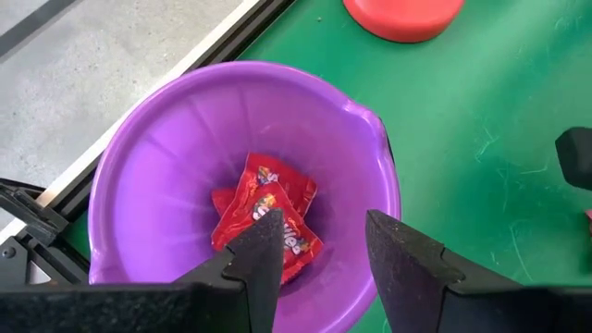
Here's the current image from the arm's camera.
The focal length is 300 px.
How far do I shift left or right to line up with the red pack near 302,245? I need it in cm.
=> The lateral move that lines the hand up with the red pack near 302,245 is 0.7 centimetres to the left.
In the image from the wrist camera, what shift lines the gripper up on the purple cup? I need it in cm.
=> Pointing the fingers straight at the purple cup calls for a shift of 5.2 centimetres to the left and 2.5 centimetres up.
From where this photo was taken, how far away is the red pack near 302,245? I need it in cm.
=> The estimated depth of the red pack near 302,245 from the camera is 23.1 centimetres.
Up or down, and how much, to bring the fingers in line with the red pack near 302,245 in the wrist camera picture? I need it in cm.
=> The up/down offset of the red pack near 302,245 from the tool axis, in the gripper's own frame, is 7.8 centimetres down.
How far ahead of the fingertips, along the gripper's axis, is the purple cup? I need it in cm.
=> Only counting the approach direction, the purple cup is forward of the fingertip plane by 11.2 centimetres.
